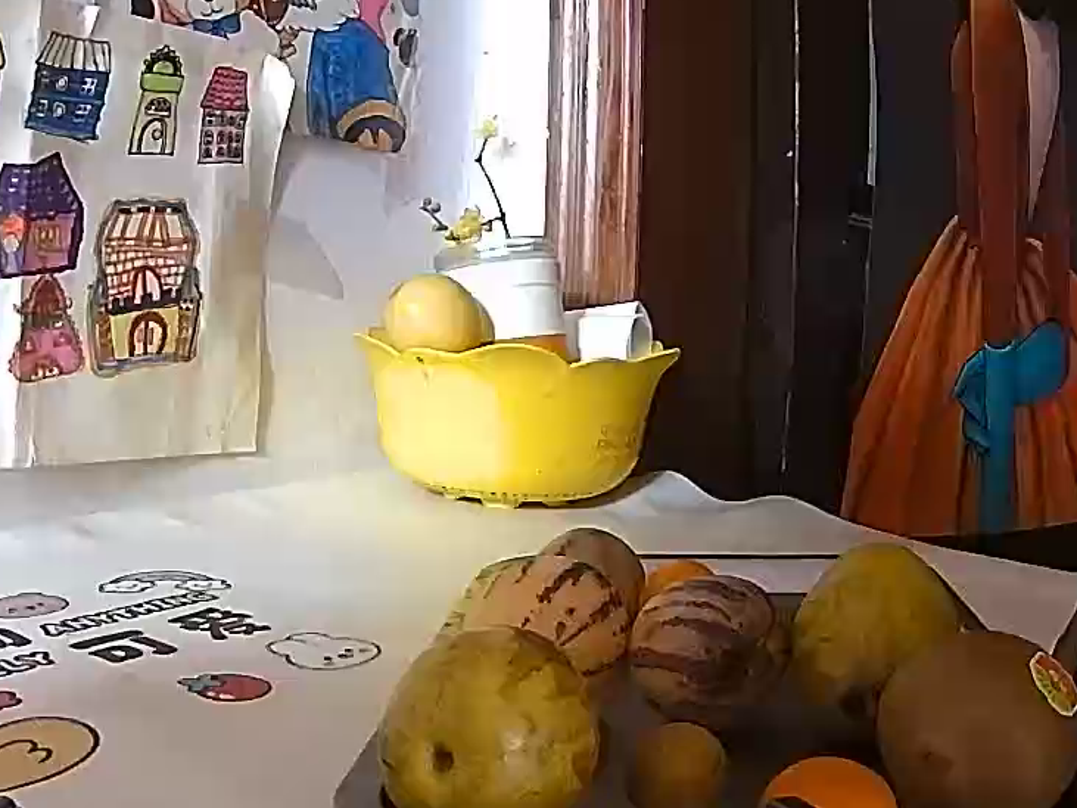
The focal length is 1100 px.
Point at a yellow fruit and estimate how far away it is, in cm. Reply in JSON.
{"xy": [438, 316], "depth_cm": 62.6}
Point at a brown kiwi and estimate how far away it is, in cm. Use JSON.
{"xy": [979, 732], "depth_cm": 22.9}
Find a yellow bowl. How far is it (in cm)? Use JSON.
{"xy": [511, 426], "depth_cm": 64.1}
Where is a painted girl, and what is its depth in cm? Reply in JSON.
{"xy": [998, 117], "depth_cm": 101.2}
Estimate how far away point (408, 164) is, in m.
0.77
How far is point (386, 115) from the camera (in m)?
0.74
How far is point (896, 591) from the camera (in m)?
0.30
